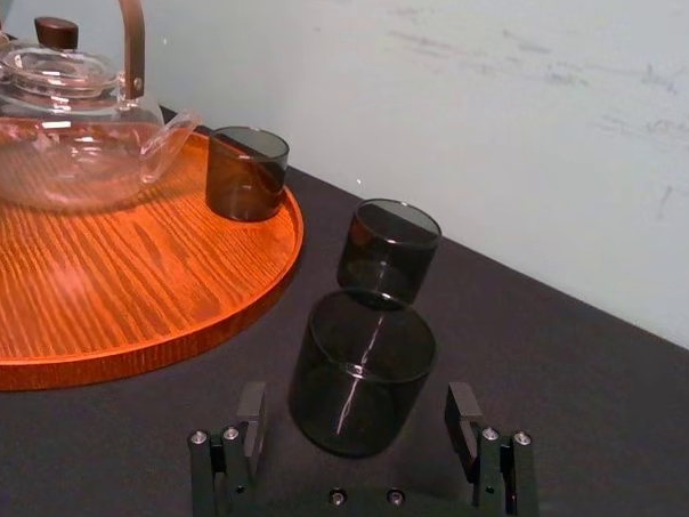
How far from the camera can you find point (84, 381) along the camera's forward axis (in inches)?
8.77

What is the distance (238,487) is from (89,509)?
0.086 metres

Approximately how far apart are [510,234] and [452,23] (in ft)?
0.649

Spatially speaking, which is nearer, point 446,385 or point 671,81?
point 446,385

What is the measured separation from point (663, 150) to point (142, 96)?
15.78 inches

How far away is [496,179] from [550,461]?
254 millimetres

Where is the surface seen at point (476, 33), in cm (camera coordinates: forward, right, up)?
(38.3, 11.2, 19.2)

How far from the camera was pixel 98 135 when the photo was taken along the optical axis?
316 mm

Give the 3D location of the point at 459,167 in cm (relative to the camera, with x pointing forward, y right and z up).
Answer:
(43.4, 11.0, 8.8)

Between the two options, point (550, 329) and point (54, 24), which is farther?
point (550, 329)

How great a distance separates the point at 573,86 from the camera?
362mm

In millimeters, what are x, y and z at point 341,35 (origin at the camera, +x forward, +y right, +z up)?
(443, -3, 220)

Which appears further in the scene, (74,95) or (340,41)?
(340,41)

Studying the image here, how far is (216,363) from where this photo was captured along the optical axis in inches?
10.11

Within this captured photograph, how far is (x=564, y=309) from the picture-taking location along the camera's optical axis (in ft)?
1.287

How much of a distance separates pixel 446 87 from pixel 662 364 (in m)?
0.295

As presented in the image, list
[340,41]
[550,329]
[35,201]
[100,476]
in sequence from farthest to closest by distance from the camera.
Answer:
[340,41] → [550,329] → [35,201] → [100,476]

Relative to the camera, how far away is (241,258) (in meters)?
0.340

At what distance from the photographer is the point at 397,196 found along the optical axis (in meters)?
0.479

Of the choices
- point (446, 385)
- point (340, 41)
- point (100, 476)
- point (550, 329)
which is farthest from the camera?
point (340, 41)

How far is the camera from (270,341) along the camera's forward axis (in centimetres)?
28.1

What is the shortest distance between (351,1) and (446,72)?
0.115m

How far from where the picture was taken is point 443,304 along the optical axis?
1.178ft
